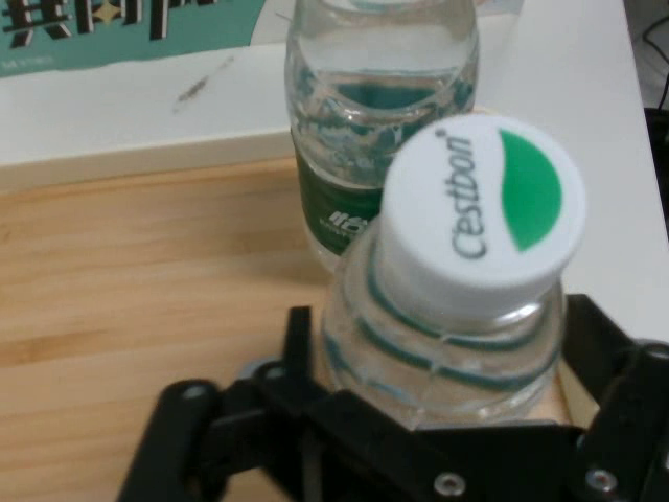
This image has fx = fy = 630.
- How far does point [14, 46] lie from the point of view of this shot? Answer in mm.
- Approximately 332 mm.
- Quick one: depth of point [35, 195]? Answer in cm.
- Approximately 31.2 cm.
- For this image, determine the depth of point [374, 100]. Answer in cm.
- Approximately 17.7 cm.
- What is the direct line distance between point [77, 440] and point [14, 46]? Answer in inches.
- Approximately 8.1 in.
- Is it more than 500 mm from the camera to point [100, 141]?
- No.
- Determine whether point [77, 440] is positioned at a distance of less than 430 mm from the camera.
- Yes.
